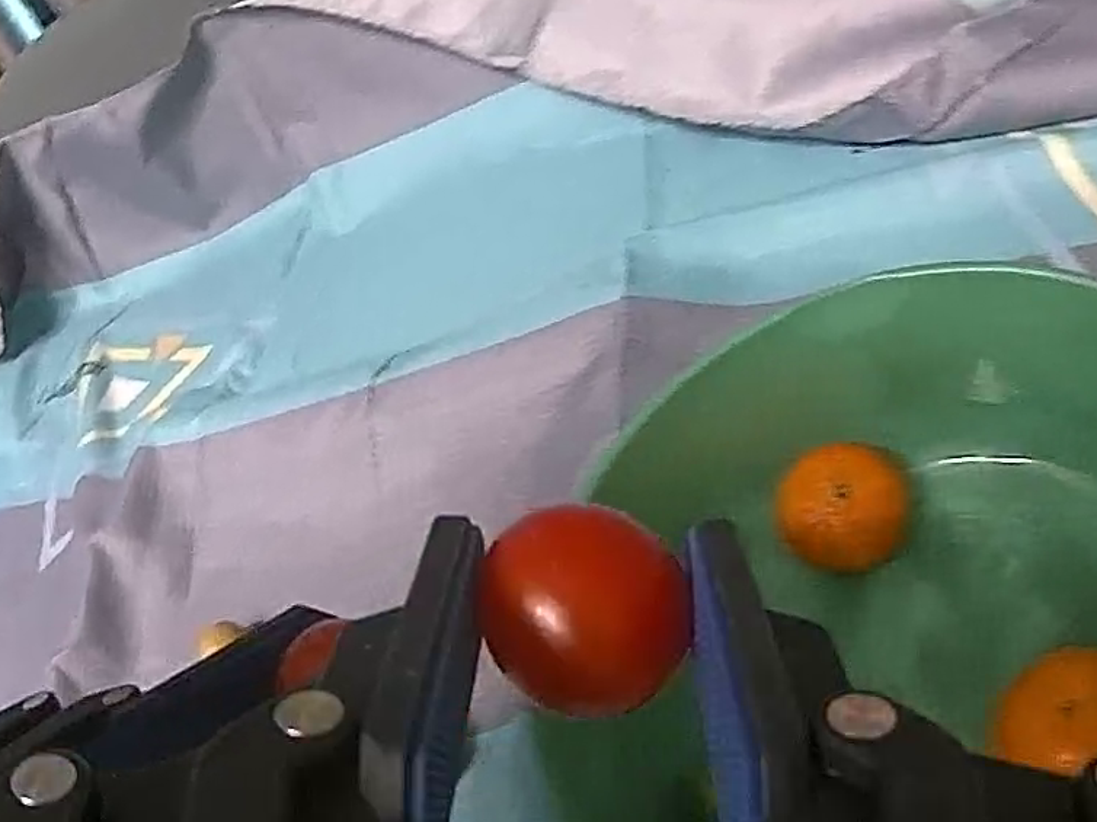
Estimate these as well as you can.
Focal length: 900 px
In a pixel editor, which arrow, left or right, would you hold to drag a marker placed on the red tomato at 585,614 over to the orange at 844,502?
1: right
2: left
Answer:
1
For someone facing the lens head-on, which arm, left or right, would have to reach across their body to touch the orange at 844,502?
1: left
2: right
Answer:
2
